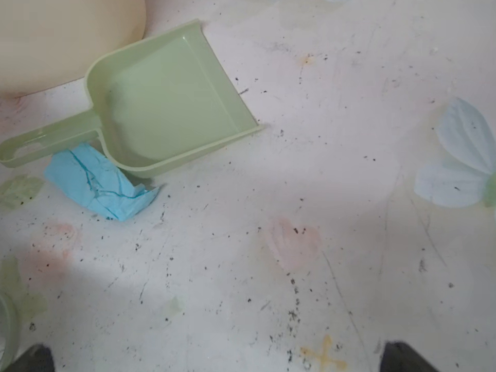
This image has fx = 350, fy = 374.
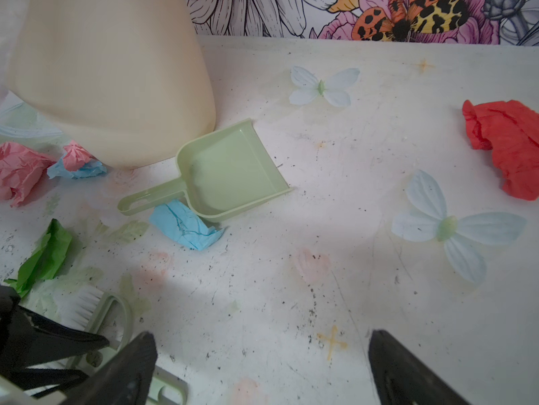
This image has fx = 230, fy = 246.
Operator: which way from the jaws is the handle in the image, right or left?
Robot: left
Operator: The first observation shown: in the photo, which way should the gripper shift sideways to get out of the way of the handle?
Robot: right
